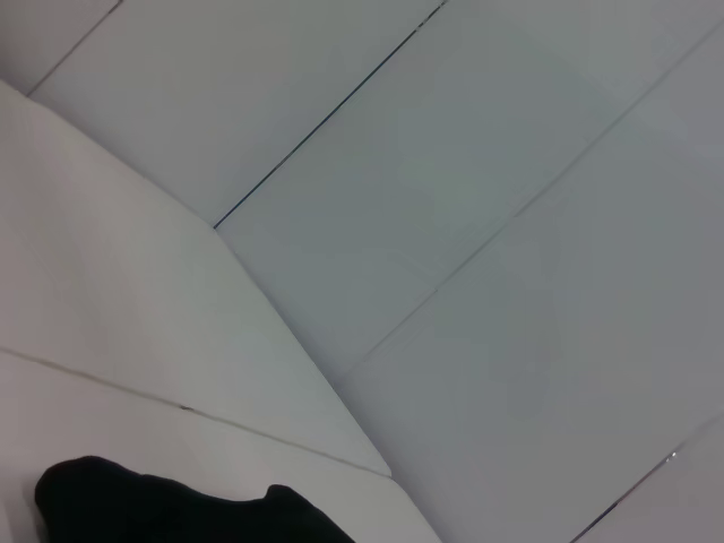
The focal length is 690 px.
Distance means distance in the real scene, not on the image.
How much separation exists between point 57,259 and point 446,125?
2.091 feet

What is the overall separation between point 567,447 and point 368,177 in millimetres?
484

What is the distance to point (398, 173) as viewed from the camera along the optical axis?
103.9 cm

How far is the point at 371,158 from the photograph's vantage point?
106.6cm

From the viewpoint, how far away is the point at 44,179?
0.682 m

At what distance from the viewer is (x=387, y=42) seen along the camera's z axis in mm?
1081

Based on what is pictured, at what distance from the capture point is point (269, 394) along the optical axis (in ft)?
2.414

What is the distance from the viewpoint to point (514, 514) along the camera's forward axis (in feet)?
2.753

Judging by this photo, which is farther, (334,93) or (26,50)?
(334,93)

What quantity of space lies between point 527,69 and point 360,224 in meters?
0.328

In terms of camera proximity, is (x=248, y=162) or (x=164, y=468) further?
(x=248, y=162)

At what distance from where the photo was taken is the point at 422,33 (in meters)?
1.093

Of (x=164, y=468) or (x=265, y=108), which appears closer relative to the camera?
(x=164, y=468)

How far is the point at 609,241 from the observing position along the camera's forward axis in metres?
0.886

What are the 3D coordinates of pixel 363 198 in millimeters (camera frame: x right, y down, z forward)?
(15, -117, 1052)

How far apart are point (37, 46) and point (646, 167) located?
0.779m

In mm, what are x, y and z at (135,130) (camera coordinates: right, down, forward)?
(-309, -204, 980)
